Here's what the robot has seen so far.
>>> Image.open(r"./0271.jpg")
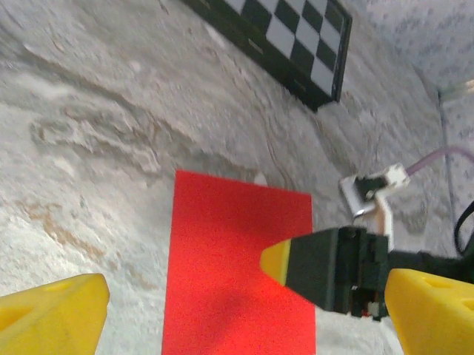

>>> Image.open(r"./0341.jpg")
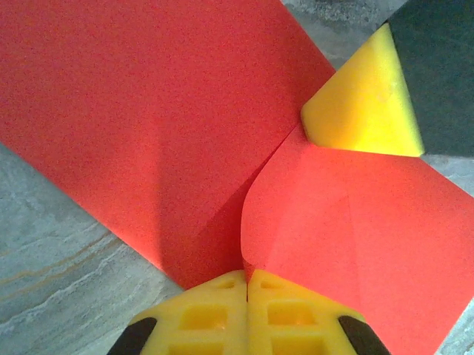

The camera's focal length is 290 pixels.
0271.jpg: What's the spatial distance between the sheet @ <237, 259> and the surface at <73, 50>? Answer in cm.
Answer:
24.8
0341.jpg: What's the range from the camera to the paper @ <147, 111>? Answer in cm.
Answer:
8.7
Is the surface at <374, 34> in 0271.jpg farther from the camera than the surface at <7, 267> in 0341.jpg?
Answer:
Yes.
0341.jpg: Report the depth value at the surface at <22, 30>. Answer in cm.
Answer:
7.6
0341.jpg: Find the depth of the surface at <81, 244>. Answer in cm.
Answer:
7.8
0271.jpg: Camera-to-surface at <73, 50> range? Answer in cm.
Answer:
24.6
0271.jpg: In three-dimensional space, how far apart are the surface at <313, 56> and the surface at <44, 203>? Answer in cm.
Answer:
34.8
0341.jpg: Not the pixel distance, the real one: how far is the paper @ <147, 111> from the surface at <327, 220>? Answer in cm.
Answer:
7.3
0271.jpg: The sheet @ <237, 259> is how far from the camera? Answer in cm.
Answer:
30.6
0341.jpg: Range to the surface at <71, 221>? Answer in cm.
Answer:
7.8
